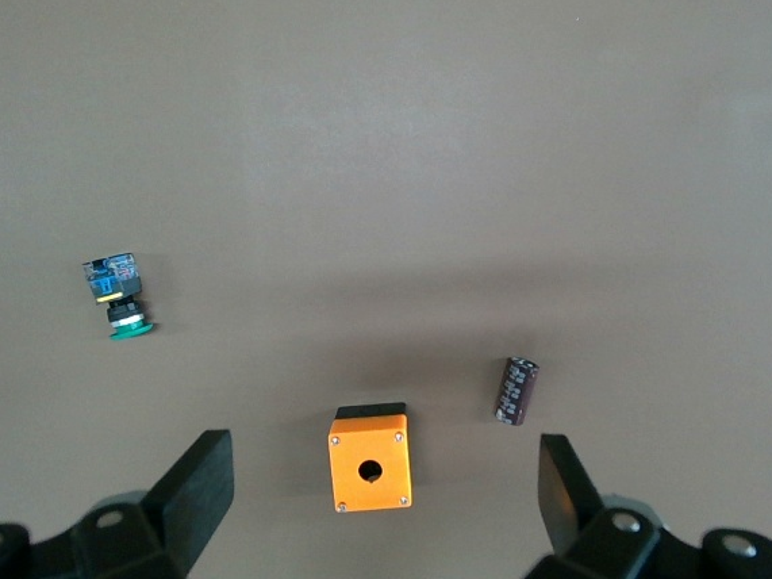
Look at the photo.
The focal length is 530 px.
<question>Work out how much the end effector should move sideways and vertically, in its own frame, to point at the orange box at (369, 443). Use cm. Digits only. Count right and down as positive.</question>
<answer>(-3.8, 15.0)</answer>
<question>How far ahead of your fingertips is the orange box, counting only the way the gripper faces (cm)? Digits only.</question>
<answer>30.6</answer>
